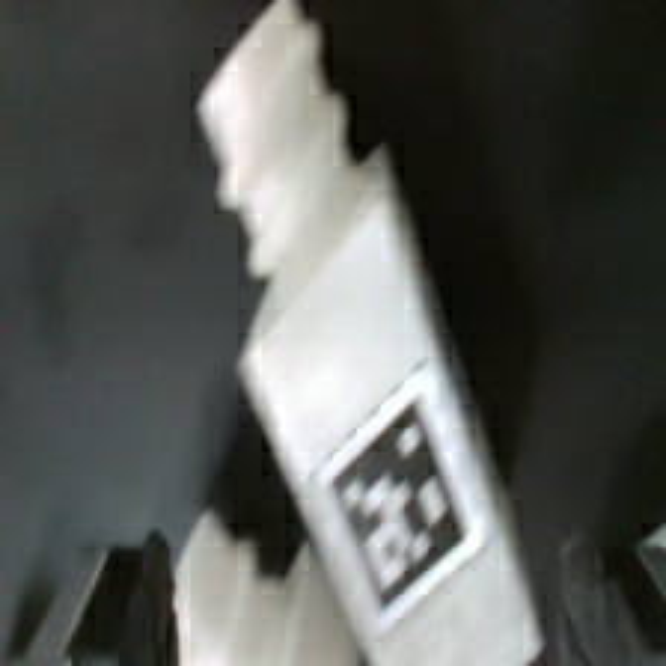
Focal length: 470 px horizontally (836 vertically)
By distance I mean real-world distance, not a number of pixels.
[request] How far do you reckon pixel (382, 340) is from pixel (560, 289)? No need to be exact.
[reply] Pixel (382, 340) and pixel (560, 289) are 2 inches apart.
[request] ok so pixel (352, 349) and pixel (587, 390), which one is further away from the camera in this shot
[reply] Depth comparison of pixel (352, 349) and pixel (587, 390): the farther is pixel (587, 390).
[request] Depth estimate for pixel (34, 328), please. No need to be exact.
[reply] The camera is separated from pixel (34, 328) by 5 inches.
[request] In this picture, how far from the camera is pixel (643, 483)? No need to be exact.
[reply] In this image, the depth of pixel (643, 483) is roughly 5 inches.
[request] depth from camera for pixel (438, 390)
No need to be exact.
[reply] The photo places pixel (438, 390) at a depth of 4 inches.
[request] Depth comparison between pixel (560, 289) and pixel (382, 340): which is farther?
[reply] In this photo, of pixel (560, 289) and pixel (382, 340), the more distant one is pixel (560, 289).
